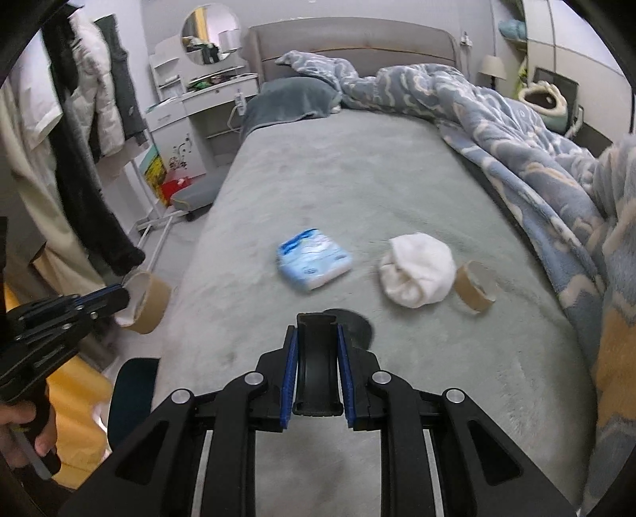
How much farther than the grey bed near (x=358, y=179) is the point at (x=220, y=153) from the camera?
[A] 211.7 cm
[B] 126.4 cm
[C] 75.5 cm
[D] 45.1 cm
Answer: [B]
Hey, which is nearer the camera, the point at (x=217, y=146) or the point at (x=442, y=177)?
[A] the point at (x=217, y=146)
[B] the point at (x=442, y=177)
Answer: [B]
If I'm looking through this camera, how far away is the point at (x=437, y=268)?
[A] 10.1 cm
[B] 5.5 cm
[C] 18.7 cm
Answer: [C]
From this vantage point, how far off is the point at (x=358, y=414)?
[A] 6.4 cm
[B] 3.6 cm
Answer: [A]
